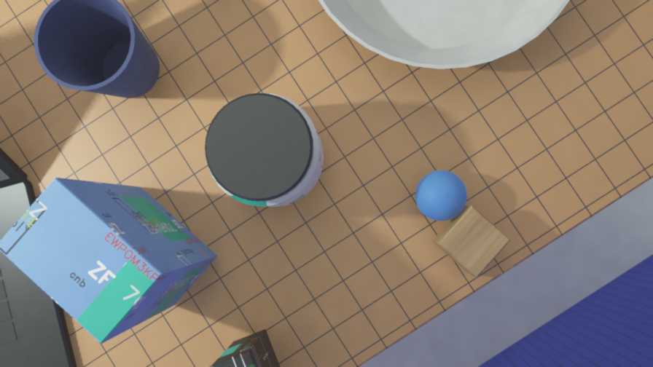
> Looking at this photo, what's the depth of the point at (181, 234)?
20.7 inches
> How far from the camera would you say the block near (471, 240) is?
20.2 inches
> Does the gap between the lens and the jar near (264, 150) exceed 30 inches?
No
> Range to the ball near (441, 195)?
20.2 inches
> Do you think the point at (297, 76) or the point at (272, 183) is closer to the camera?
The point at (272, 183)
